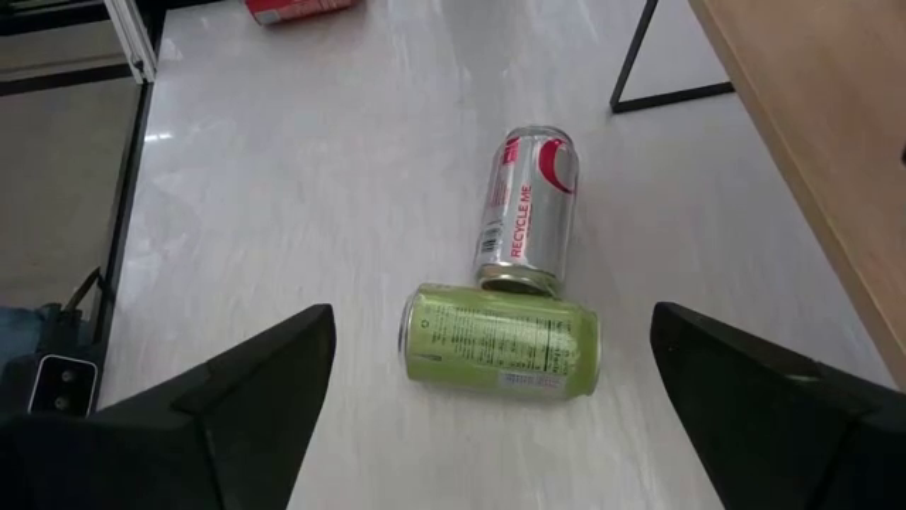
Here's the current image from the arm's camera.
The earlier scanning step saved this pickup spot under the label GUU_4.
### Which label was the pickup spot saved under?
The pickup spot was saved under the label GUU_4.

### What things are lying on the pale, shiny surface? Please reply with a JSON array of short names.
["green can", "silver-and-red can", "red object partly in view"]

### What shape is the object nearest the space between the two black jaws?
A cylinder

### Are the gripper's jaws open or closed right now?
The gripper's jaws are open.

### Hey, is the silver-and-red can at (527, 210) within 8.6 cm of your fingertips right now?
no

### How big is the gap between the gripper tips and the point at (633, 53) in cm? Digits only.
32.1

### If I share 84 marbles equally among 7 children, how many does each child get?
12 marbles

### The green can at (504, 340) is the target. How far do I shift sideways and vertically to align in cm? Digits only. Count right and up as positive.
[2.0, -8.9]

